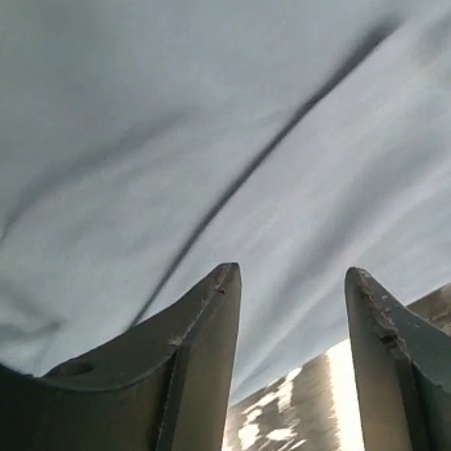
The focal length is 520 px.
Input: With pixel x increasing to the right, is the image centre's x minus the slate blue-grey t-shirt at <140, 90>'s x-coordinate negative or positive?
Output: positive
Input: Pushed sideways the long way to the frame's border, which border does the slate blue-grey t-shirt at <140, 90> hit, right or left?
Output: right
